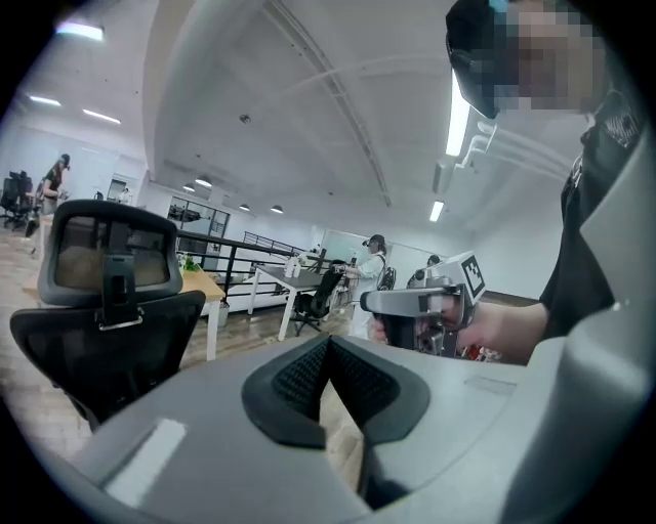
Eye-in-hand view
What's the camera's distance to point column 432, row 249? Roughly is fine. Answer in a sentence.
The image puts point column 432, row 249 at a depth of 4.6 m.
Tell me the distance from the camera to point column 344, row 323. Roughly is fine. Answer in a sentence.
Point column 344, row 323 lies at roughly 3.0 m from the camera.
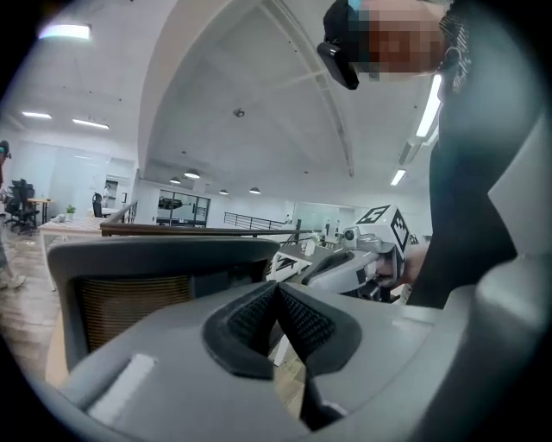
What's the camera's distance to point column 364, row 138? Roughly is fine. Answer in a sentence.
The image puts point column 364, row 138 at a depth of 2.6 m.
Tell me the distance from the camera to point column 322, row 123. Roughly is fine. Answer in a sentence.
Point column 322, row 123 lies at roughly 2.5 m from the camera.
